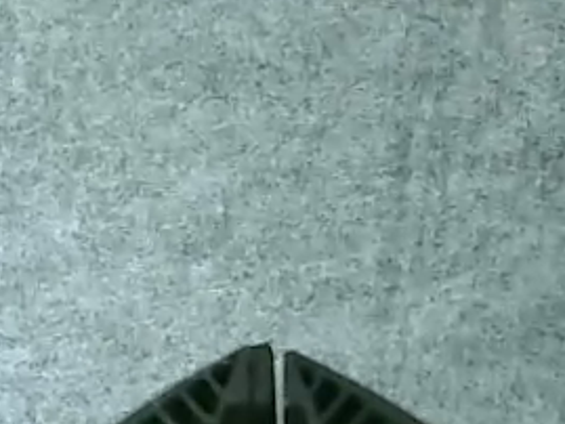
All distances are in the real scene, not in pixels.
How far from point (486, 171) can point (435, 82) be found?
3.2 centimetres

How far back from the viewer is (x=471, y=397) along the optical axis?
263mm

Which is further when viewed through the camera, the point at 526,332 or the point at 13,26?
the point at 13,26

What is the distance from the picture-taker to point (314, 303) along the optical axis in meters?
0.283

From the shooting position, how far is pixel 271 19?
307 mm

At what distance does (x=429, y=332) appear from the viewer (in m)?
0.271

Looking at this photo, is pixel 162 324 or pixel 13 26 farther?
pixel 13 26

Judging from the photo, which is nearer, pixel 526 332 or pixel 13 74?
pixel 526 332

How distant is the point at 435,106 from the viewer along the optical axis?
285mm

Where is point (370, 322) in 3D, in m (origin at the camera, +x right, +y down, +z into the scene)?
(0.026, 0.032, 0.277)

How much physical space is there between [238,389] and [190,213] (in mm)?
183

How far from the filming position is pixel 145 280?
302 mm

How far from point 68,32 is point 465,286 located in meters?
0.162

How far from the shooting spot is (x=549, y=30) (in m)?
0.278

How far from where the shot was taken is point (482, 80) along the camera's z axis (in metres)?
0.282

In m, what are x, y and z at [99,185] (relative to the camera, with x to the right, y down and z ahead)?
(-0.060, -0.009, 0.314)

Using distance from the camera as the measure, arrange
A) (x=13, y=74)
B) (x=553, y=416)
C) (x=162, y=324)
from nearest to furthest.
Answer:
1. (x=553, y=416)
2. (x=162, y=324)
3. (x=13, y=74)

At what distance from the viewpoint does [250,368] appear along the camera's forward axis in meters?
0.129

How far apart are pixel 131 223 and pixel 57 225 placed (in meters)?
0.026

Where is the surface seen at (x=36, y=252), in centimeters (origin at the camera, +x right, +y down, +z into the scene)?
(-8.0, 1.3, 31.6)

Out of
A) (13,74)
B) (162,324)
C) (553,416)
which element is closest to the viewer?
(553,416)

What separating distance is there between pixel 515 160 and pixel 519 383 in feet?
0.210

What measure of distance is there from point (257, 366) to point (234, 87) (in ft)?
0.615
